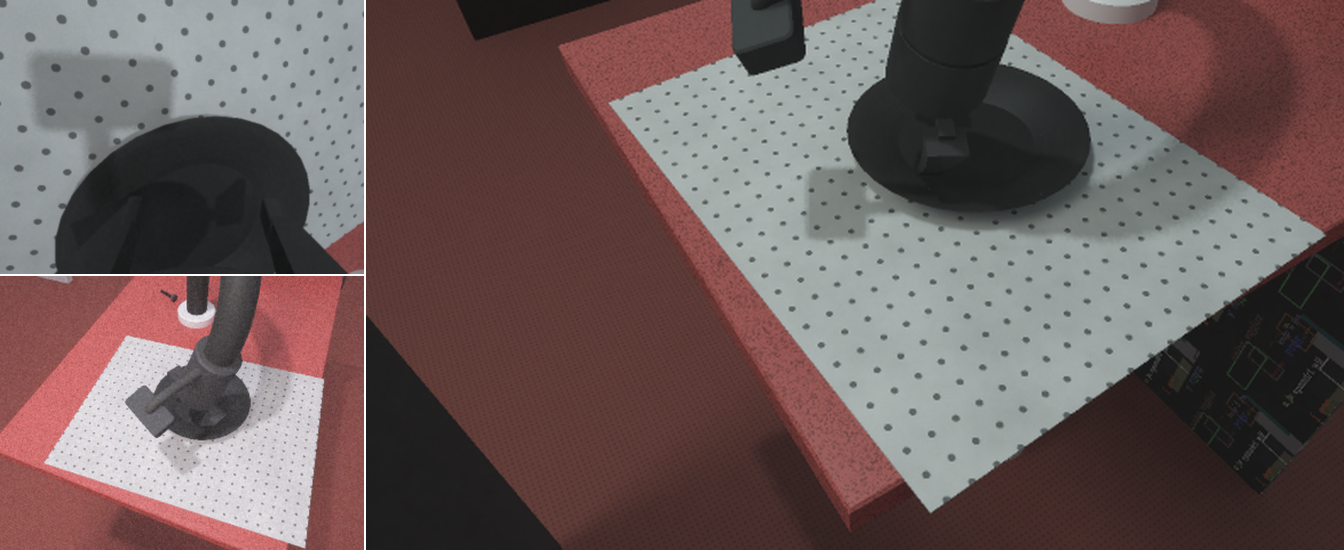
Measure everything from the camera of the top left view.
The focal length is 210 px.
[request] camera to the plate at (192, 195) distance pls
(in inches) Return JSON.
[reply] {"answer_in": 6.4}
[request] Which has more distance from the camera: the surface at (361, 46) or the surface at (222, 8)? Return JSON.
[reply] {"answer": "surface at (361, 46)"}
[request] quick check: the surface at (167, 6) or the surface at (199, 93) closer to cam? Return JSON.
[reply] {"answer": "surface at (167, 6)"}
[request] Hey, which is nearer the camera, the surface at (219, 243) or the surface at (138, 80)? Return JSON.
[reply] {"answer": "surface at (138, 80)"}
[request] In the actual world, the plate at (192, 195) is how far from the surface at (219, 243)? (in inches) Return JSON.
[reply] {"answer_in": 2.3}
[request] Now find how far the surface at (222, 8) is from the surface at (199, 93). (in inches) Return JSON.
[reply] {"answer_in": 2.1}
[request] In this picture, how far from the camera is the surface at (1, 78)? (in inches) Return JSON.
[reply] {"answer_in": 4.4}
